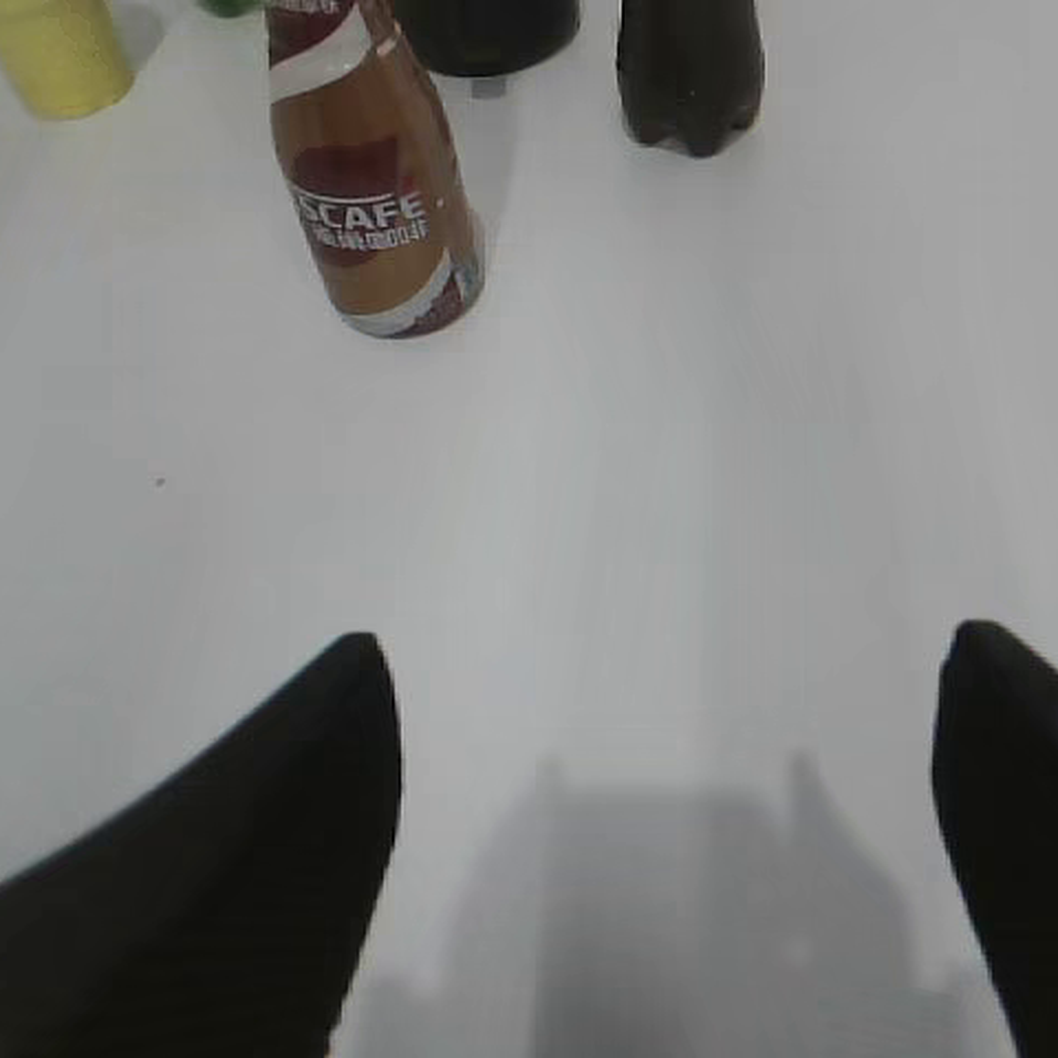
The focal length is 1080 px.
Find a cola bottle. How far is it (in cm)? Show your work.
Pixel: (688, 54)
Opposite edges: (620, 78), (763, 78)
Apparent span = 763 - 620 = 143 px
True span ≈ 5.3 cm
Distance from the camera = focal length * true span / apparent span = 1080 * 5.3 / 143 = 40.0 cm
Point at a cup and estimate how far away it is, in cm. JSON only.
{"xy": [56, 49], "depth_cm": 43.2}
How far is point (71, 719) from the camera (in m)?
0.29
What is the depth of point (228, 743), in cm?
9.4
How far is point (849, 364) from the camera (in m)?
0.35
